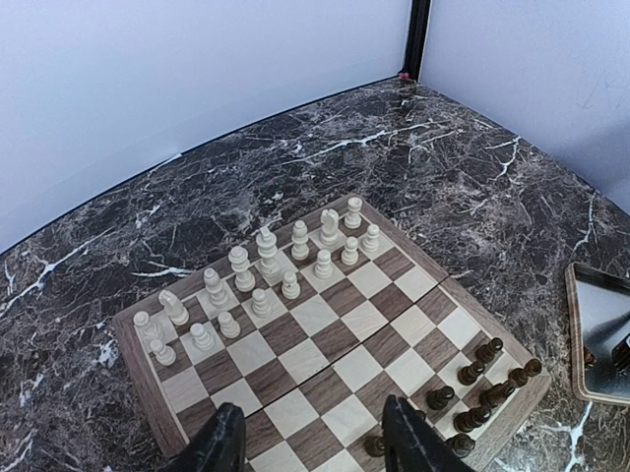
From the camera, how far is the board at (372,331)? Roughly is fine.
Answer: 265 mm.
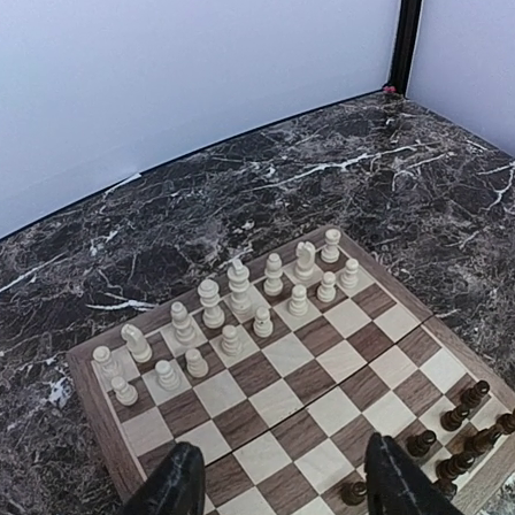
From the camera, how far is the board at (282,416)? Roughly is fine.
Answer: 263 mm.
